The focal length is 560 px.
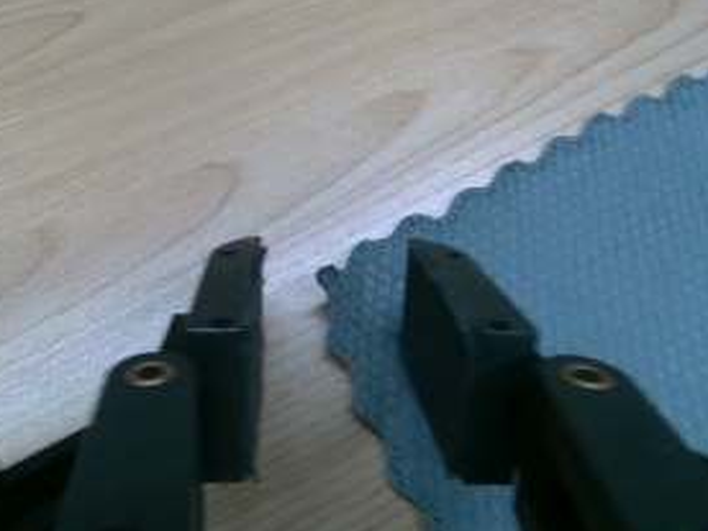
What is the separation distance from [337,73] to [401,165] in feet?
0.102

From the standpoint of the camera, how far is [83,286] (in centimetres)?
10.9

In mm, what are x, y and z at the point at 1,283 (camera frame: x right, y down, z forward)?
(-73, 4, 107)

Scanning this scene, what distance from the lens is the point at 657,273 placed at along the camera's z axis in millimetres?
128

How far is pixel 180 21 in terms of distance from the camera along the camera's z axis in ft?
0.465

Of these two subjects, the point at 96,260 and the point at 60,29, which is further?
the point at 60,29

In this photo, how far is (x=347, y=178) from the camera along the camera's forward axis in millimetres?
128

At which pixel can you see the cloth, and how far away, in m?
[637,239], 0.131 m

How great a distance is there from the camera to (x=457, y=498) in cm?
10.3

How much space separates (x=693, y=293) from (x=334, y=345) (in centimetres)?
7.7

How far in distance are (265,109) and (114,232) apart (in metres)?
0.047

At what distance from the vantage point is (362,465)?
0.103 m

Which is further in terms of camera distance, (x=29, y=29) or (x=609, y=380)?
(x=29, y=29)

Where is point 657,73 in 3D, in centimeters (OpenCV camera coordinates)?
(7.7, -5.0, 15.3)

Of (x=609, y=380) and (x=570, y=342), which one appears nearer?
(x=609, y=380)

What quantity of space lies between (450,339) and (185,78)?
0.318 feet

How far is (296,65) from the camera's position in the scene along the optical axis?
14.0 cm

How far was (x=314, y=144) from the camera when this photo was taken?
0.429 ft
